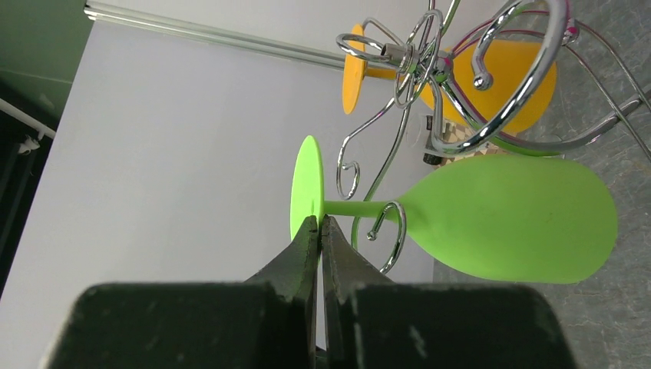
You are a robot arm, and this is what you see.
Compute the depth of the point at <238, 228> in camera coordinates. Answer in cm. ~78.7 centimetres
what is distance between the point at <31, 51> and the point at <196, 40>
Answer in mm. ~1134 millimetres
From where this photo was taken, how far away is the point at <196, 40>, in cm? ~86.8 centimetres
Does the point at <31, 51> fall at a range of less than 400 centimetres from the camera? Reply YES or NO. YES
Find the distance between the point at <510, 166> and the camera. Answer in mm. ~168 millimetres
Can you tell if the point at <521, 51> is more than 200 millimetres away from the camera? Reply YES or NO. YES
